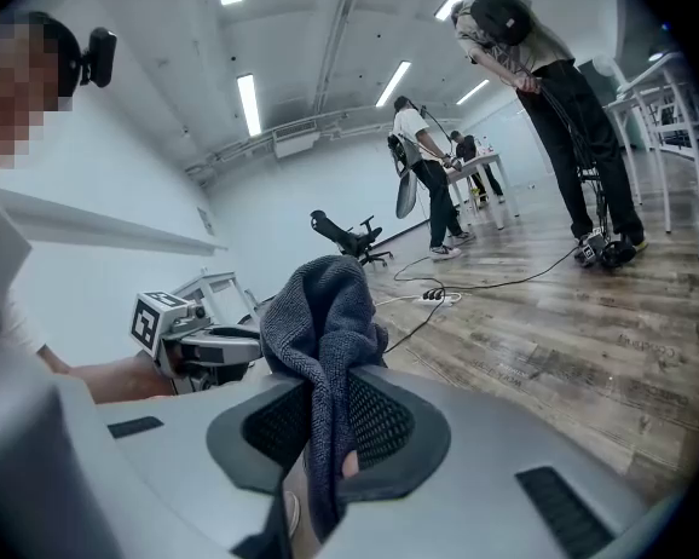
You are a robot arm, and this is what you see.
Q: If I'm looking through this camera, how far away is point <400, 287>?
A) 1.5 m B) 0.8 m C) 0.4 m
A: A) 1.5 m
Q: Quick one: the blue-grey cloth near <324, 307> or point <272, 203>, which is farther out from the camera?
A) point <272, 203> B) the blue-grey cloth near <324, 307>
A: A) point <272, 203>
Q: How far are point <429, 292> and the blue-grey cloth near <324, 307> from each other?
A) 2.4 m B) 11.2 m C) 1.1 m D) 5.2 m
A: C) 1.1 m
